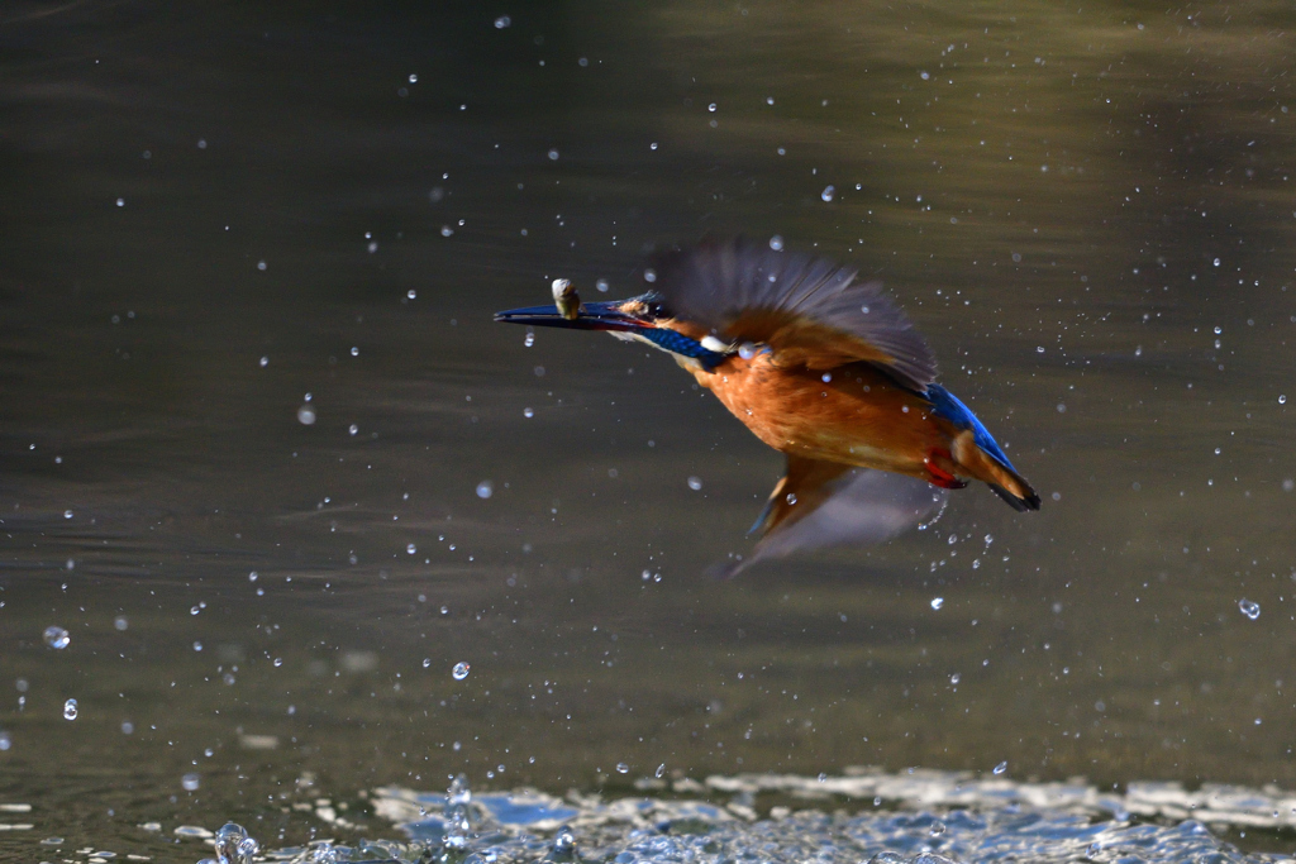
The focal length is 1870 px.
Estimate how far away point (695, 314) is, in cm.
51.5
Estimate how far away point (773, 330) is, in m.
0.52
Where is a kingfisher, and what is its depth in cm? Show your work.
Position in the image: (806, 386)
Edges: (557, 281), (1024, 510)
Size in pixels = sqrt((1024 - 557)^2 + (510 - 281)^2) = 520 px
Actual size: about 14.8 cm
Depth = focal length * actual size / size in pixels = 1870 * 14.8 / 520 = 53.2 cm
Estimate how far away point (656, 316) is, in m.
0.52
